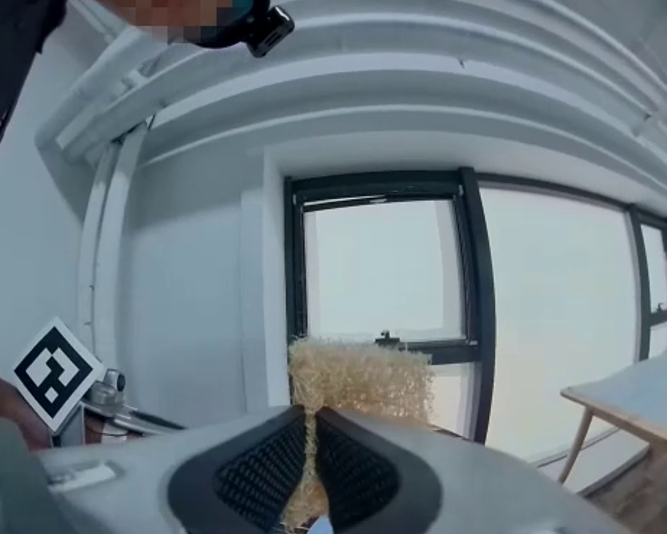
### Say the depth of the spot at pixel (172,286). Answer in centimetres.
76.4

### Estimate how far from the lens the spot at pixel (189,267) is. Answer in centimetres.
77.3

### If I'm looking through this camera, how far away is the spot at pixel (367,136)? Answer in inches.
33.0

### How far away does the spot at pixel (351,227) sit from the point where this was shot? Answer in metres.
1.106

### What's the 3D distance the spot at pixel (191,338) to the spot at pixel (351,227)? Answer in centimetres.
88.9

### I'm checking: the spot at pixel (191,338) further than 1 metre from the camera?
no

